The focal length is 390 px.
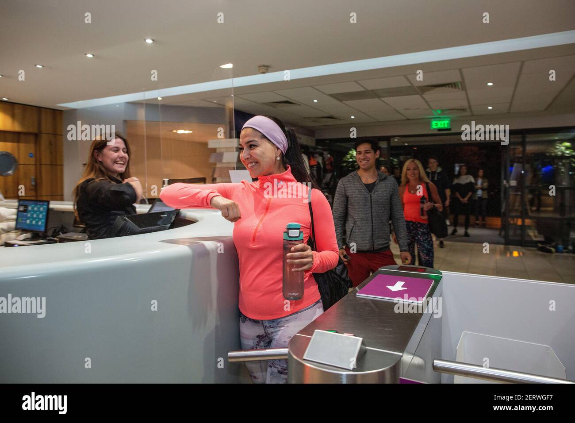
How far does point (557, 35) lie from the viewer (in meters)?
4.12

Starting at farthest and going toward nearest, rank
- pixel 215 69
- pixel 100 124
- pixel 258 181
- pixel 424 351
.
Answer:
pixel 100 124 > pixel 215 69 > pixel 258 181 > pixel 424 351

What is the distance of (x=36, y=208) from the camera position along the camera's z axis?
141 inches

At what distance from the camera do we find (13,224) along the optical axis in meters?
3.77

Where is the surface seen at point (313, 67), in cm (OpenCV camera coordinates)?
(36, -199, 533)

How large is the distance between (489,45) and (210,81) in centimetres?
345

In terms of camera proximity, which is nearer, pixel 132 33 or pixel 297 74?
pixel 132 33

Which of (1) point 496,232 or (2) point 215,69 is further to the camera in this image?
(1) point 496,232

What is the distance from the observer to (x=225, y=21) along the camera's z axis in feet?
12.2

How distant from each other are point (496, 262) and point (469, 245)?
1560 millimetres

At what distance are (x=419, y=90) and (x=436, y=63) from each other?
144 centimetres

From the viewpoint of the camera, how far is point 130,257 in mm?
1094

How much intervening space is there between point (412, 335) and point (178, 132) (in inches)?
158

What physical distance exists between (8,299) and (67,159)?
9.00 m

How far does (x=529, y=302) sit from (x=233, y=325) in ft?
4.30

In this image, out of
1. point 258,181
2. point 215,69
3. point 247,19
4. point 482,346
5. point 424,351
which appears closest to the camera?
point 424,351

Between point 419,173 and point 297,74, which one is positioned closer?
point 419,173

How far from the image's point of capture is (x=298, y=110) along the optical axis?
7.96 m

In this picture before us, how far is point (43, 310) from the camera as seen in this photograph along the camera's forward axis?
0.93 metres

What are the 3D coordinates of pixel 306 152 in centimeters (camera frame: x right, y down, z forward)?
(50, -156, 1019)

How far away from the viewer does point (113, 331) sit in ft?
3.45

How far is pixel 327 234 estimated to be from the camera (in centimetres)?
151

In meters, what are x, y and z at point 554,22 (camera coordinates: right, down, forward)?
(2.52, -1.78, 3.64)
